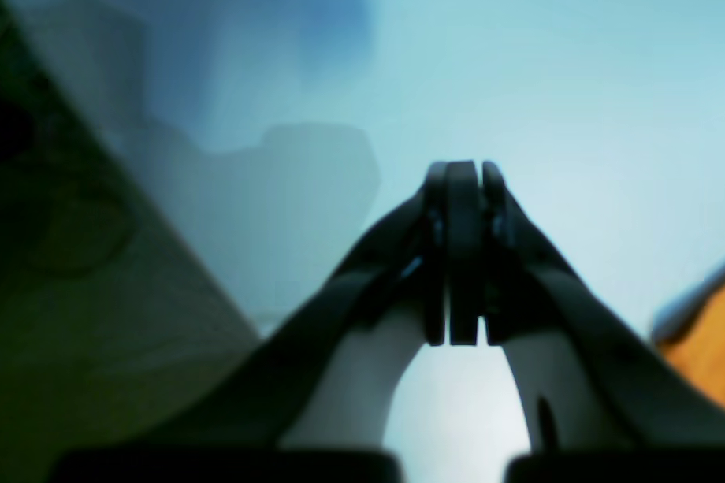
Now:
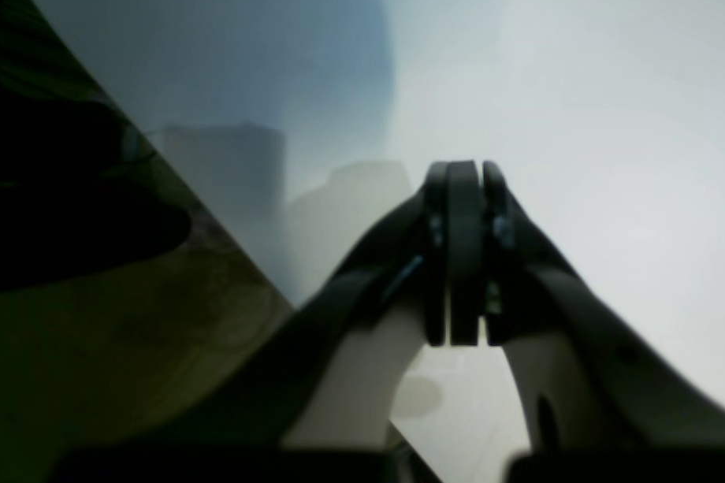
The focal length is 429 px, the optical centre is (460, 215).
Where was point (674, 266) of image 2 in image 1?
[580, 251]
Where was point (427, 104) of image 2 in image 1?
[373, 60]
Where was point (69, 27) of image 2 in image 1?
out of view
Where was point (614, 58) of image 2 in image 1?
[560, 51]
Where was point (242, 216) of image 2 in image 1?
[142, 150]
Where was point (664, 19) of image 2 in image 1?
[609, 23]
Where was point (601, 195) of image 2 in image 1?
[529, 180]
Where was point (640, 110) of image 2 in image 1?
[575, 106]
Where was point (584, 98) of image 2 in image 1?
[528, 85]
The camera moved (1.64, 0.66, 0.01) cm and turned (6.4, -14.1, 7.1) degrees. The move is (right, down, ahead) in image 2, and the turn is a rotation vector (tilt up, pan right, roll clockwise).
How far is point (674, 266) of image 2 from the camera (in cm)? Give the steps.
Match in image 1: (580, 251)
Lens distortion: small
Corrected for the turn = (580, 251) rotated by (-6.4, 14.1, -7.1) degrees = (715, 283)
Shift in x = 715 − 674 = 41 px
Pixels from centre = 715 − 460 = 255 px
Depth = (focal length × move right − pixels from centre × move ahead) ÷ shift = (429 × 1.64 − 255 × 0.01) ÷ 41 = (703.56 − 2.55) ÷ 41 = 701.01 ÷ 41 = 17.1 cm
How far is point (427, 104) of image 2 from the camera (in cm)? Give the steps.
Match in image 1: (373, 60)
Lens distortion: small
Corrected for the turn = (373, 60) rotated by (-6.4, 14.1, -7.1) degrees = (466, 120)
Shift in x = 466 − 427 = 39 px
Pixels from centre = 466 − 460 = 6 px
Depth = (focal length × move right − pixels from centre × move ahead) ÷ shift = (429 × 1.64 − 6 × 0.01) ÷ 39 = (703.56 − 0.06) ÷ 39 = 703.5 ÷ 39 = 18.0 cm
